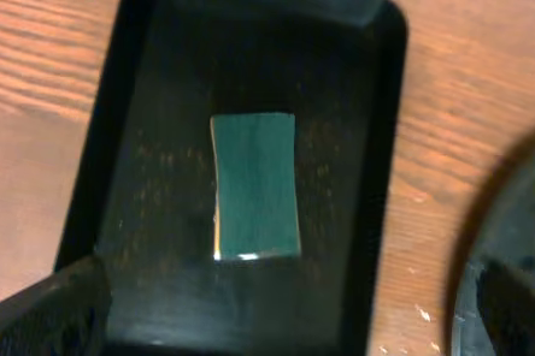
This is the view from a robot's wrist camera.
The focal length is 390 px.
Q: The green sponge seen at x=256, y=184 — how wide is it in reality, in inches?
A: Somewhere near 1.9in.
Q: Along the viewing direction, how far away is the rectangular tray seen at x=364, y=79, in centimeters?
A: About 29.9cm from the camera.
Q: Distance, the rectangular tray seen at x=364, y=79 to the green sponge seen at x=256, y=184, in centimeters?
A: Roughly 12.0cm in a straight line.
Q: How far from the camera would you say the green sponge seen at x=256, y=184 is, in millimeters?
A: Estimated at 244mm.
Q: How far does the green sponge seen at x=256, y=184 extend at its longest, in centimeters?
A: Roughly 9.1cm.
